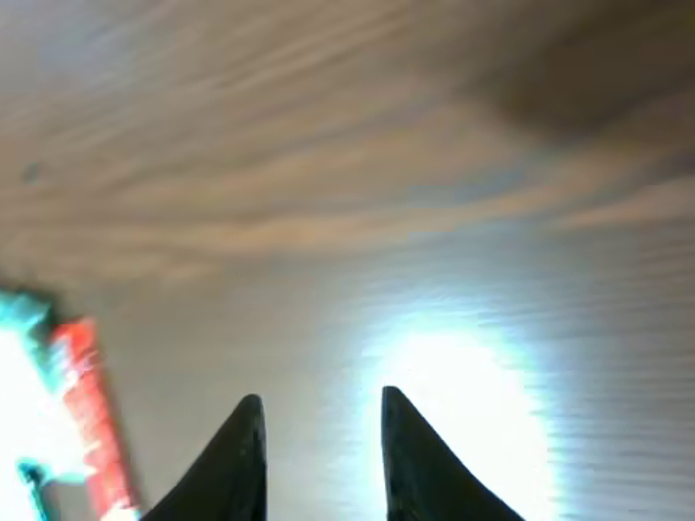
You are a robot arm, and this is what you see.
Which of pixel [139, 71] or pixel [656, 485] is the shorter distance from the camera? Pixel [656, 485]
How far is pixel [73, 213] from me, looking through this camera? 0.264 m
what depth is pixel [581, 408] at 0.172 m
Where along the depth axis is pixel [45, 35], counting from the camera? 0.246 m
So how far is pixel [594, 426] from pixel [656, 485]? 0.026 m
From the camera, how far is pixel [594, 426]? 0.171 m
